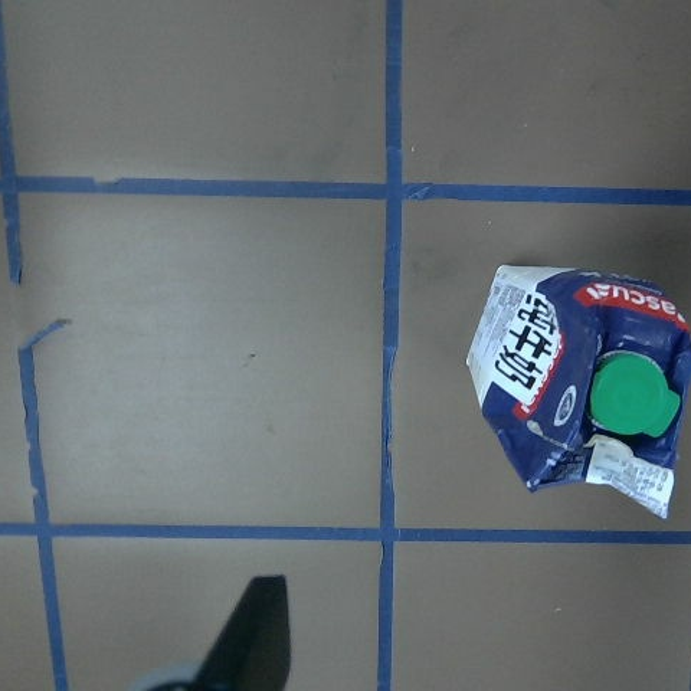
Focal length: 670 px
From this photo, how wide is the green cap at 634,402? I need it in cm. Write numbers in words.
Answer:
three centimetres
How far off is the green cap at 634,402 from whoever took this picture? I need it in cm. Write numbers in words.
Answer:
twenty-six centimetres
